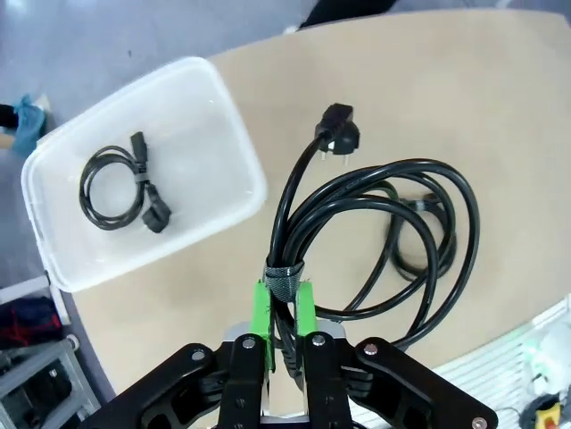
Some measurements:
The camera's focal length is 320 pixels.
Give me the range from the camera to point [479, 189]. Give it in cm.
=> 46.6
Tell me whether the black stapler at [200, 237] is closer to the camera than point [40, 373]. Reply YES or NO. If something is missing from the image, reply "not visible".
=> not visible
Can you see the bin floor? Reply YES or NO.
=> YES.
